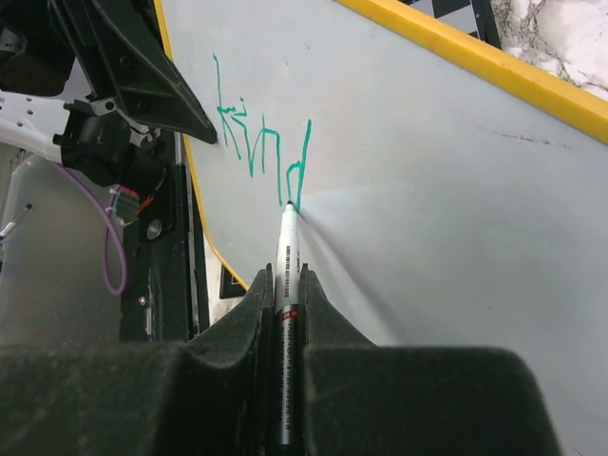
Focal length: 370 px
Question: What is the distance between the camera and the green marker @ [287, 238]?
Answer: 0.164 metres

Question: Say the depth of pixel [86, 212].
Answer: 0.653 metres

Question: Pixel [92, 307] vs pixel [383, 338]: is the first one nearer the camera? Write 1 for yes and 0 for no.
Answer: 0

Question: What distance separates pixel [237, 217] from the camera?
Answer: 0.271 metres

